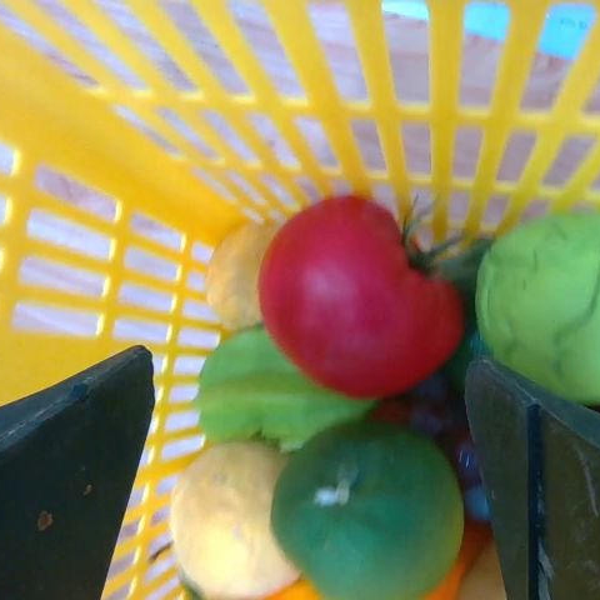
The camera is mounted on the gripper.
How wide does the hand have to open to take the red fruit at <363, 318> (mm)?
roughly 77 mm
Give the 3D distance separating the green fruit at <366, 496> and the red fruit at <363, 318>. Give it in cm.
Somewhere around 6.5 cm.
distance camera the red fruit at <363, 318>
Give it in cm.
Approximately 18.0 cm.
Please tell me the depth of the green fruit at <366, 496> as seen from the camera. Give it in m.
Maybe 0.191 m.
